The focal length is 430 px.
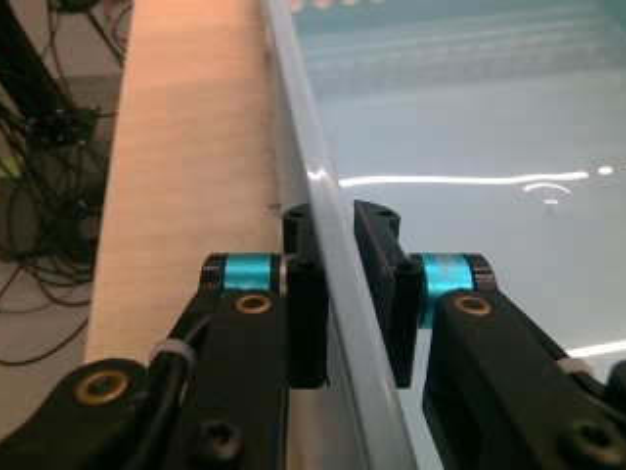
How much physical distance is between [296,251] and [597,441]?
66 mm

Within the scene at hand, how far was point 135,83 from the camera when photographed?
251mm

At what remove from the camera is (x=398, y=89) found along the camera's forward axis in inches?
9.01

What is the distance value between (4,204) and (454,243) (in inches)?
44.05

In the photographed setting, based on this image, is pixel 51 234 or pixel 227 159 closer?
pixel 227 159

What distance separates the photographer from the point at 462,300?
7.6 cm

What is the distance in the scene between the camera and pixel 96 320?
0.569ft

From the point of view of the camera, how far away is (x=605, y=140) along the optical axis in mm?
210

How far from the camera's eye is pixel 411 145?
209 mm

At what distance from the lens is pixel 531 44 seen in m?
0.245

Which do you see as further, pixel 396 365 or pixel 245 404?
pixel 396 365

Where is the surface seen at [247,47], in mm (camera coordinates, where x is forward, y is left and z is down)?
(267, 42, -119)

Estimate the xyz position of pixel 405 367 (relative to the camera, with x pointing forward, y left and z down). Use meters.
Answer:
(0.088, -0.019, 0.027)

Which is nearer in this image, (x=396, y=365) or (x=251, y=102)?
(x=396, y=365)

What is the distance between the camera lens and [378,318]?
0.088m

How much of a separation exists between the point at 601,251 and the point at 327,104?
14.3 cm

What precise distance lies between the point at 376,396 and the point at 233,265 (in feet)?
0.122
